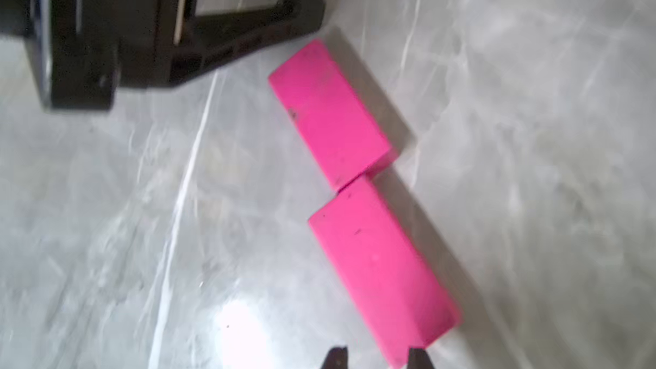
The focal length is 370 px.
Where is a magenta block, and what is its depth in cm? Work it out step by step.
Location: (406, 306)
Endpoints: (349, 293), (415, 248)
Apparent size = √((415 − 349)² + (293 − 248)²) = 80 px
Real size ≈ 2.8 cm
Distance from the camera = focal length × real size / apparent size = 370 × 2.8 / 80 = 12.9 cm
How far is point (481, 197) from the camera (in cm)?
14.5
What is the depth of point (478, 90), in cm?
15.5
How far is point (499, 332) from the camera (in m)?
0.133
